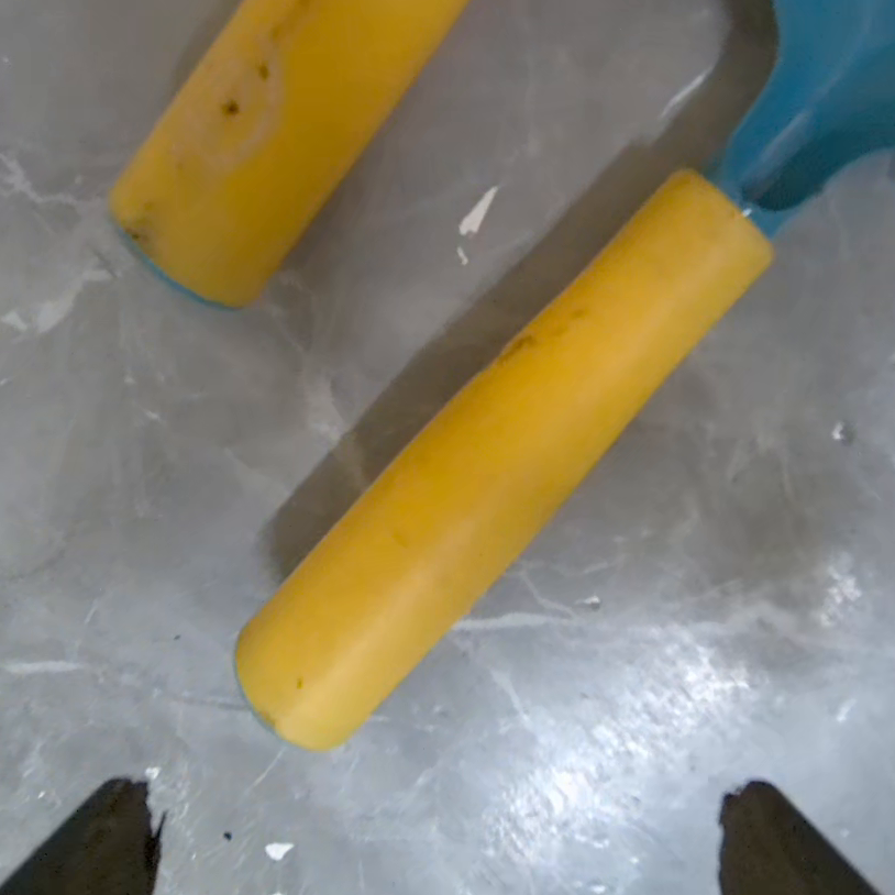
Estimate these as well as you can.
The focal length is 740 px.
Prompt: For a two-finger grasp, how wide is the handle at 477,484, in millimeters? Use a full sentence.
Response: For the handle at 477,484, the width is 21 mm.

Prompt: Estimate the camera's range to the handle at 477,484. (in millimeters) Use a full sentence.
Response: The handle at 477,484 sits 108 mm from the camera.

